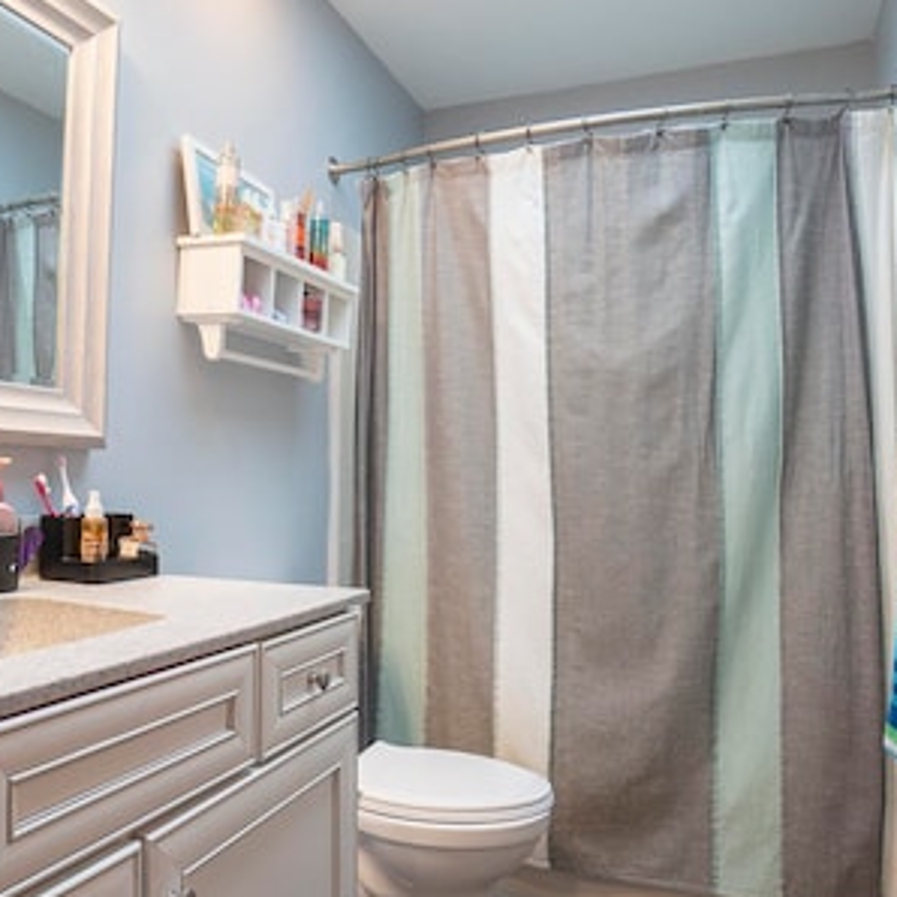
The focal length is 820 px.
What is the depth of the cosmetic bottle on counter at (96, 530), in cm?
139.9
